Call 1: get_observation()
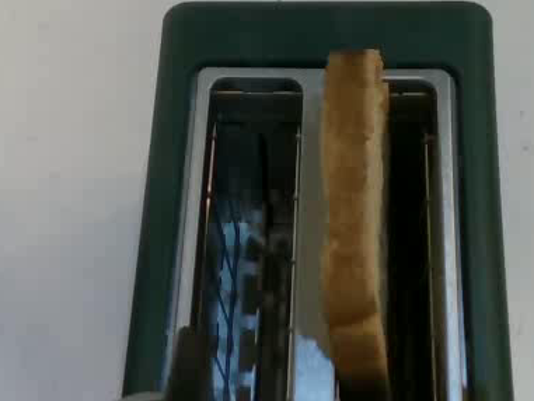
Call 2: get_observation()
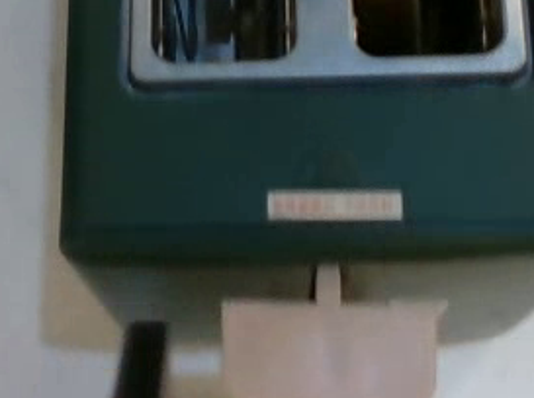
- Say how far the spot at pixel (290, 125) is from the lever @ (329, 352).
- They're about 53 mm apart.
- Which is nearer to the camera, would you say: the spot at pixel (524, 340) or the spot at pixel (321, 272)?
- The spot at pixel (321, 272) is the nearer one.
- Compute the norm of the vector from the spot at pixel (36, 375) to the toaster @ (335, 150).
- They're about 192 mm apart.
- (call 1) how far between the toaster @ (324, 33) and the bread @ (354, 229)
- Around 117 mm, point to point.
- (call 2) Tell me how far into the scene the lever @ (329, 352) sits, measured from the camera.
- The lever @ (329, 352) sits about 274 mm away.
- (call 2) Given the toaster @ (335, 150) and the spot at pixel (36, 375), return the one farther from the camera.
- My answer is the spot at pixel (36, 375).
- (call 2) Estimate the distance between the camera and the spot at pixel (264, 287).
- Approximately 295 mm.
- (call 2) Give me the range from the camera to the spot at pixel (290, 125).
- 270 mm from the camera.
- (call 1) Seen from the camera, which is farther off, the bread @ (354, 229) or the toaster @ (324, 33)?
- Probably the toaster.
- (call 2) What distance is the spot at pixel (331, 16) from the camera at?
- The spot at pixel (331, 16) sits about 276 mm away.
